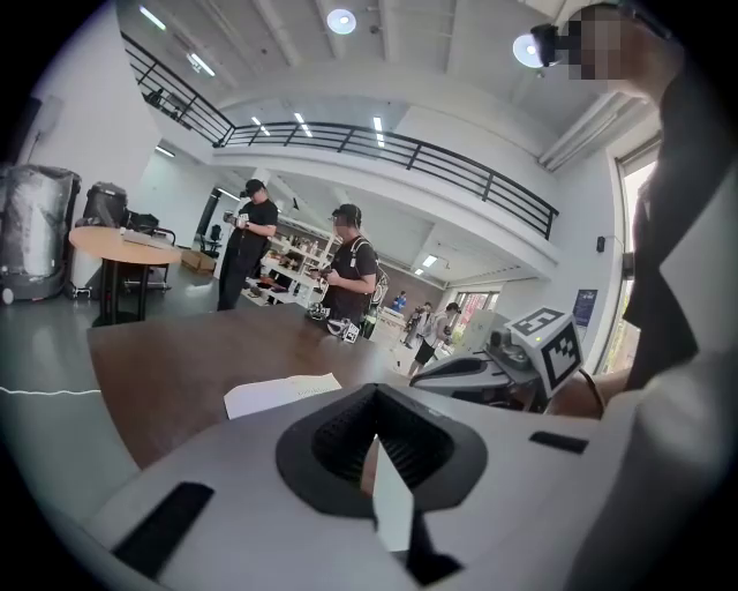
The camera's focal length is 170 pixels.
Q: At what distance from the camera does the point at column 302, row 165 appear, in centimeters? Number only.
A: 240.1
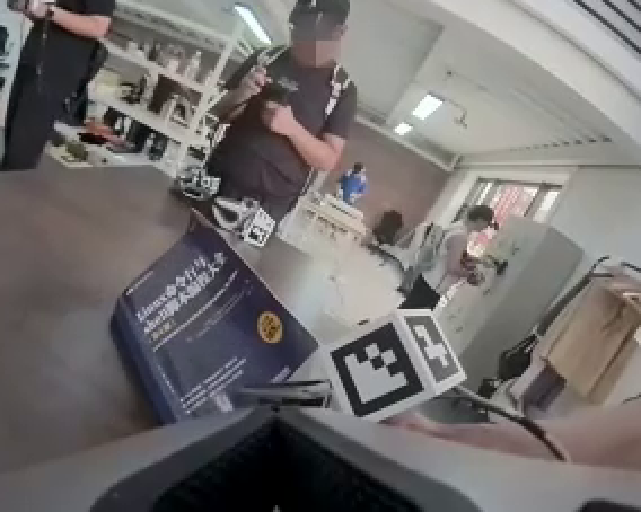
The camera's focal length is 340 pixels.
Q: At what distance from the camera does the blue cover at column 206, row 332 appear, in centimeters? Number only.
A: 39.4
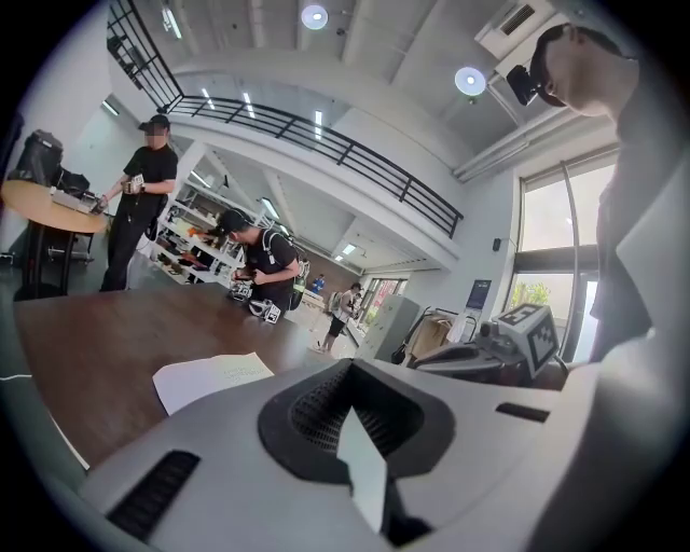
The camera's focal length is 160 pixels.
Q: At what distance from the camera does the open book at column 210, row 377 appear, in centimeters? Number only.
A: 30.4
